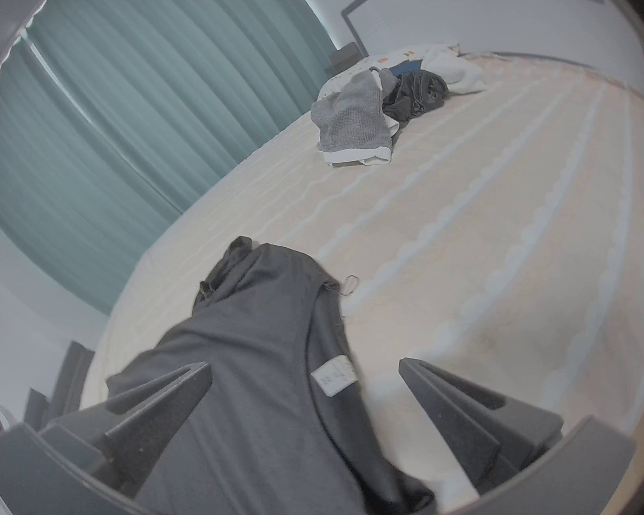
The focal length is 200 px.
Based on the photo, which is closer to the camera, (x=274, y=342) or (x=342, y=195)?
(x=274, y=342)

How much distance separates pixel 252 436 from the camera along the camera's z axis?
0.426 feet

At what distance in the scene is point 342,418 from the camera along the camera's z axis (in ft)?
0.386

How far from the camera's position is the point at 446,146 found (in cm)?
25.4

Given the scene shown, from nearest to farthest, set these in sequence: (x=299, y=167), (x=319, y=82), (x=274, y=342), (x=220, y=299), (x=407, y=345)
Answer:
1. (x=407, y=345)
2. (x=274, y=342)
3. (x=220, y=299)
4. (x=299, y=167)
5. (x=319, y=82)

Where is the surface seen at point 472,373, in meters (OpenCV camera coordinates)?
(0.096, 0.071, 0.103)

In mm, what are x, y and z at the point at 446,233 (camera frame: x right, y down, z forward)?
(115, -23, 176)

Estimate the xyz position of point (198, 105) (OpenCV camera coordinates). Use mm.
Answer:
(-804, -1043, 1040)

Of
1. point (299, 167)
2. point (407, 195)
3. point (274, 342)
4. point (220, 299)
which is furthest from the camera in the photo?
point (299, 167)

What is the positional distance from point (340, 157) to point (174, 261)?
0.566 m

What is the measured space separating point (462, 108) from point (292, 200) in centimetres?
37.9

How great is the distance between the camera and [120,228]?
122.5cm

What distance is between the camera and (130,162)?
102.4 cm

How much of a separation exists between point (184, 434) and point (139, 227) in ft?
6.020

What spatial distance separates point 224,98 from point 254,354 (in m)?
1.595

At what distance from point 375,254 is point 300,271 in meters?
0.081

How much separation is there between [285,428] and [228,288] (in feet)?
0.641

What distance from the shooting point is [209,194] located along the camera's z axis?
0.979m

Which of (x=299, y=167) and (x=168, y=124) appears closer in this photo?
(x=299, y=167)

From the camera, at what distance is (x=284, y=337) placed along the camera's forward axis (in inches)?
7.15

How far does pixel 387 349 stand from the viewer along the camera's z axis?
14.1 centimetres

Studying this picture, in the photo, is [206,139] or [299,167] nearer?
[299,167]

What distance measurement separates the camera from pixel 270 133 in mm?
1342
